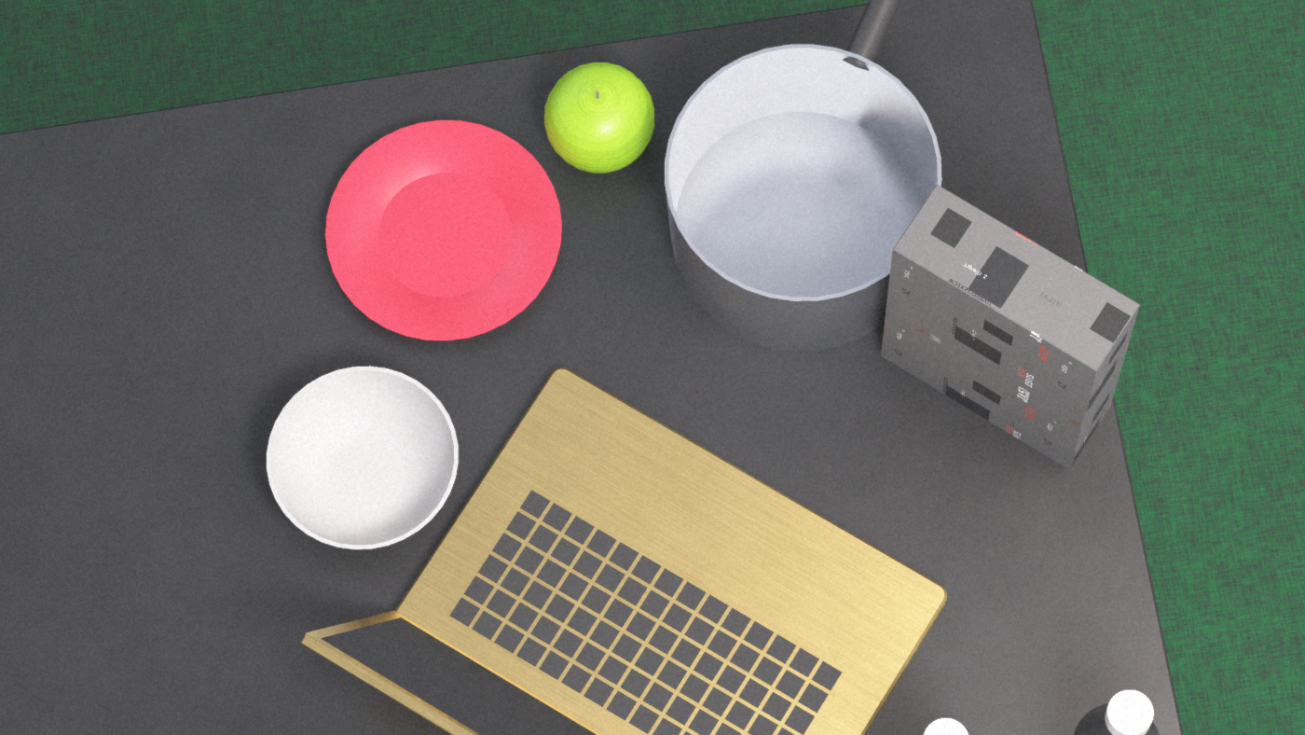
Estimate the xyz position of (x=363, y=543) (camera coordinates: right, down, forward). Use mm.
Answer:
(-209, 127, 2748)

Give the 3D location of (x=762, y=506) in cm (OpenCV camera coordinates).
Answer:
(8.0, 10.1, 277.0)

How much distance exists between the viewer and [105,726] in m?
2.738

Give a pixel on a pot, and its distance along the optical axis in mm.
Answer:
(799, 188), 2860 mm

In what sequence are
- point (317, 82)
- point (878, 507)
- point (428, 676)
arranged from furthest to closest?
1. point (317, 82)
2. point (878, 507)
3. point (428, 676)

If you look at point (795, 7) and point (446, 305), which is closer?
point (446, 305)

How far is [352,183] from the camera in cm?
285.8

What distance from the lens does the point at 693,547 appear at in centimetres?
276.1

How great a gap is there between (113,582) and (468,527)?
26.2 cm

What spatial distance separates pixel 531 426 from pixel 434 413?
73 millimetres

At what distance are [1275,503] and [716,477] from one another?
3.215 ft

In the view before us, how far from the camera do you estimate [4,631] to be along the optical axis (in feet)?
9.064

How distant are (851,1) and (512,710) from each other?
4.304 ft

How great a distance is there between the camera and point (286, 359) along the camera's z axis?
2.827 m

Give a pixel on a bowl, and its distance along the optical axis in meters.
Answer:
[362, 457], 2.797 meters

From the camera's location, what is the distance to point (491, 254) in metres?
2.847

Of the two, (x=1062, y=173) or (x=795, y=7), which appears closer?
(x=1062, y=173)

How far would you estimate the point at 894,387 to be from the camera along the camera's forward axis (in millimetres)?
2811

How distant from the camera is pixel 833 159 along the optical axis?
2.867 m
